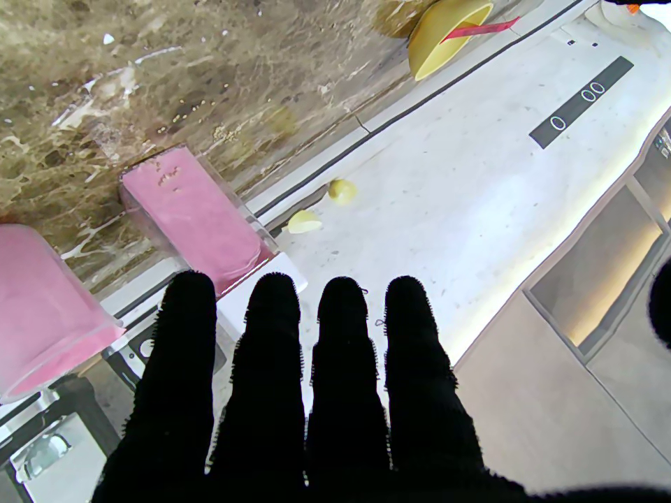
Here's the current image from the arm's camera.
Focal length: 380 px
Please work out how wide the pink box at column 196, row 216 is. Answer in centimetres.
6.4 centimetres.
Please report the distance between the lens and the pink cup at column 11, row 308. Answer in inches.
7.5 inches.
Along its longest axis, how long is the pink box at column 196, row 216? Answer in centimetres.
10.2 centimetres.
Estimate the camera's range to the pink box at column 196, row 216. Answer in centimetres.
25.7 centimetres.
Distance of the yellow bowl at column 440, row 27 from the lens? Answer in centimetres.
36.6 centimetres.
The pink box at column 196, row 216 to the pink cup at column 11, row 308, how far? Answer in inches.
4.2 inches.
